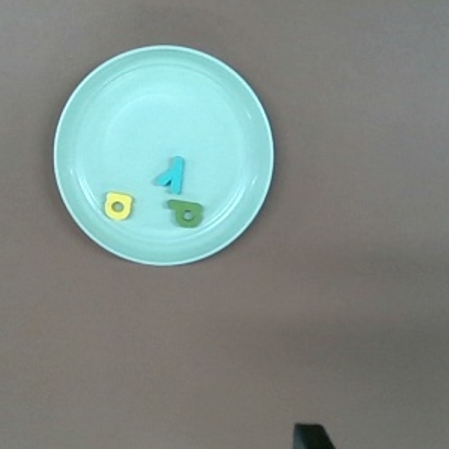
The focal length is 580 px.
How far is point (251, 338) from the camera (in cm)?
58.3
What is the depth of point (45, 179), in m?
0.558
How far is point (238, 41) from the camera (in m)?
0.530
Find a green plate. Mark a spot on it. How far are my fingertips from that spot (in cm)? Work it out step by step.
Where the fingertips would meet: pixel (127, 436), depth ≈ 16.4 cm
Green plate: pixel (162, 87), depth ≈ 53.2 cm
Forward = object depth − fingertip depth = 53.2 − 16.4 = 36.8 cm
Right of the fingertips ≈ 0.8 cm
Down from the fingertips ≈ -18.5 cm
Total distance = √(forward² + right² + down²) = √(36.8² + 0.8² + (-18.5)²) = 41.2 cm
